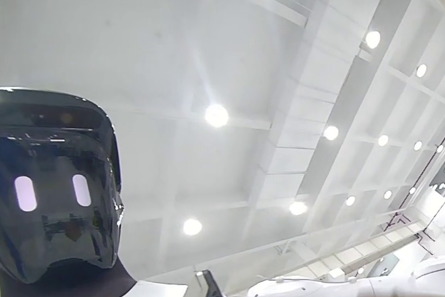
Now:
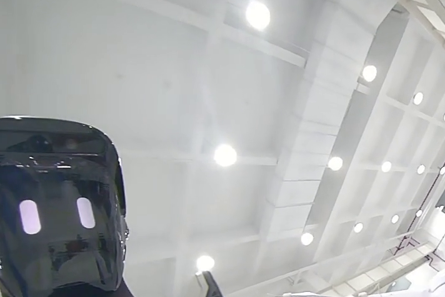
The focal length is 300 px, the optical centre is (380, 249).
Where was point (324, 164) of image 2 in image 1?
[320, 132]
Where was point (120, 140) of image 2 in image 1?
[106, 92]
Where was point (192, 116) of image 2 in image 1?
[183, 72]
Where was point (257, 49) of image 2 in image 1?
[256, 3]
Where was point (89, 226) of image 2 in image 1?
[85, 204]
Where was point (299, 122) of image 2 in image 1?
[296, 86]
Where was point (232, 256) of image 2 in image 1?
[219, 220]
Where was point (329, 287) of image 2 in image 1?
[317, 258]
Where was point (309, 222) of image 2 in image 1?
[300, 191]
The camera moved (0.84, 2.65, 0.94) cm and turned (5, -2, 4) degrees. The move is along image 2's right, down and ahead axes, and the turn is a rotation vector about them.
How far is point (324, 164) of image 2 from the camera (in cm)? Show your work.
Same point in image 1: (320, 132)
Lens distortion: small
Corrected for the turn = (320, 132) rotated by (-5, 2, -4) degrees = (326, 166)
Shift in x = 326 − 324 = 2 px, too small to triangulate
Depth ≈ 436.7 cm
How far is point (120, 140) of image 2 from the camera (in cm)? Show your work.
Same point in image 1: (106, 92)
Lens distortion: too large to triangulate
Depth ≈ 285.1 cm
